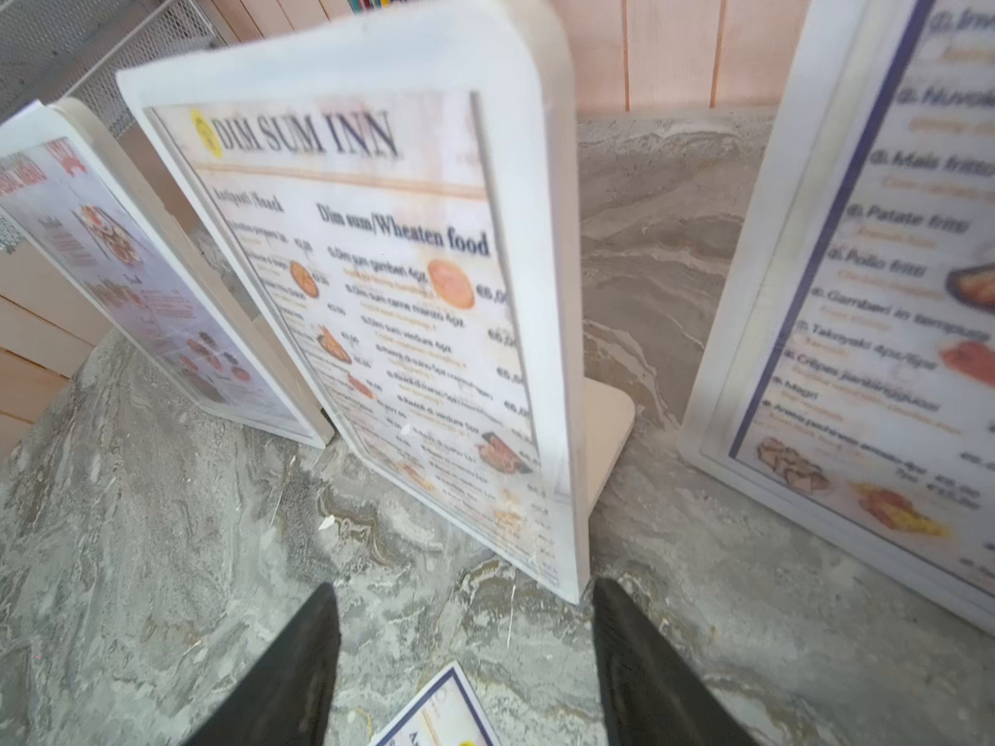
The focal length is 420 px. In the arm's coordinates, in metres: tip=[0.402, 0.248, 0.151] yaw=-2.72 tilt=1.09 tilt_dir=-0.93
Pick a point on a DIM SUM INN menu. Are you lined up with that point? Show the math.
DIM SUM INN menu: at (906, 418)
Where the gripper would land, going straight down: (580, 635)
Gap right in the image ~ 0.123 m
Gap up in the image ~ 0.051 m
Image right, in the arm's axes = (cos(yaw), sin(yaw)) = (cos(-2.72), sin(-2.72)) = (-0.912, -0.409)
Image up, in the arm's axes = (-sin(yaw), cos(yaw)) = (0.409, -0.912)
Move = gap right * image right + gap up * image up = 0.123 * (-0.912, -0.409) + 0.051 * (0.409, -0.912) = (-0.091, -0.097) m
Goal = tip + move = (0.402, 0.248) + (-0.091, -0.097) = (0.311, 0.151) m
Length of the move = sqrt((-0.091)**2 + (-0.097)**2) = 0.133 m
Lined up (within 0.02 m)? 0.133 >= 0.02, so no
